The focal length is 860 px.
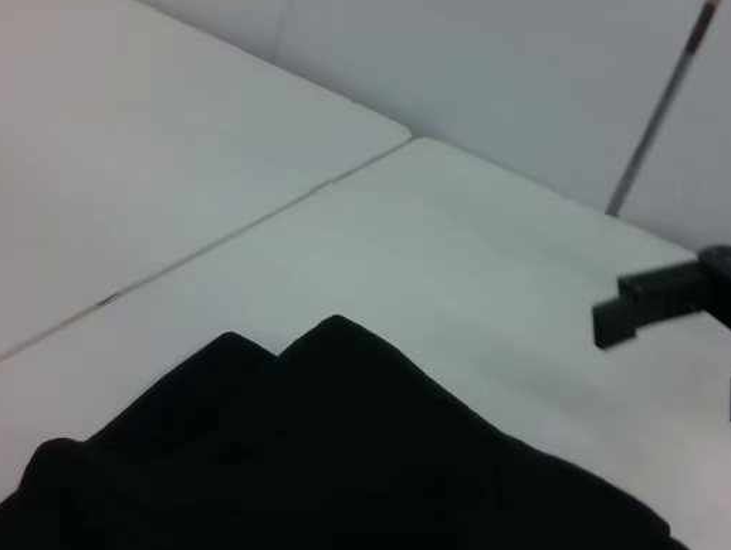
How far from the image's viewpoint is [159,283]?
1.705 feet

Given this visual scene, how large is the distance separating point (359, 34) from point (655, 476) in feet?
1.836

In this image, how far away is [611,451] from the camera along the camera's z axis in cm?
51.0

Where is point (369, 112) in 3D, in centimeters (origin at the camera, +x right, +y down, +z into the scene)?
(0.4, -16.8, 89.5)

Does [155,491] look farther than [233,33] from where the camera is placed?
No

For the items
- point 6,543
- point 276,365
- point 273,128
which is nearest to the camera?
point 6,543

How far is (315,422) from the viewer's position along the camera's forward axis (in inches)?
16.97

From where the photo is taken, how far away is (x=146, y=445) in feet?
1.296

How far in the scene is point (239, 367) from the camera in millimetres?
460

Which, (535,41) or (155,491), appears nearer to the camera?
(155,491)

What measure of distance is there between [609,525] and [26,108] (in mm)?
514

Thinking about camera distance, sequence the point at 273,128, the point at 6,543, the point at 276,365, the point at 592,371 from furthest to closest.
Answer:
the point at 273,128 > the point at 592,371 > the point at 276,365 > the point at 6,543

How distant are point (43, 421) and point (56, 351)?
0.171ft

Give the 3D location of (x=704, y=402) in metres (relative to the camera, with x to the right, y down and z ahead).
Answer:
(0.222, 0.084, 0.586)

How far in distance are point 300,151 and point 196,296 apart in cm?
26.9

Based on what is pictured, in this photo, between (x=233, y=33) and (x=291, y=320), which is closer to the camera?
(x=291, y=320)

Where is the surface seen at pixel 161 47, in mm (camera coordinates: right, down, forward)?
(-208, -231, 871)

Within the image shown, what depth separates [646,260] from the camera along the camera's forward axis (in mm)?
771

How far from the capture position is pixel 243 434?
1.351ft

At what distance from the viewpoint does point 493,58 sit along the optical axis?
841mm

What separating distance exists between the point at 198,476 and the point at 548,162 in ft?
1.878

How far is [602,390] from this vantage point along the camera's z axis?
0.566 metres

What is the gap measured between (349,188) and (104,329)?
304 millimetres
